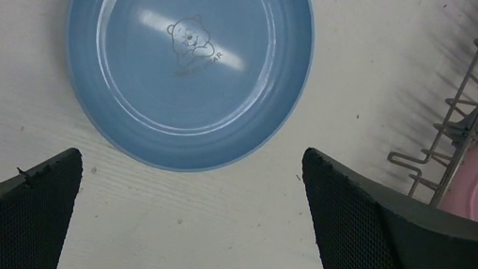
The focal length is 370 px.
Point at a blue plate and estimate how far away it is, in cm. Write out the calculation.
Pixel: (190, 25)
Edge pixels: (67, 35), (312, 35)
Size in the image = 312 - 67 = 245 px
True size: about 19.3 cm
Depth = focal length * true size / size in the image = 370 * 19.3 / 245 = 29.1 cm
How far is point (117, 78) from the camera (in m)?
0.27
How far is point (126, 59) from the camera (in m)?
0.27
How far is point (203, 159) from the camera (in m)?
0.30
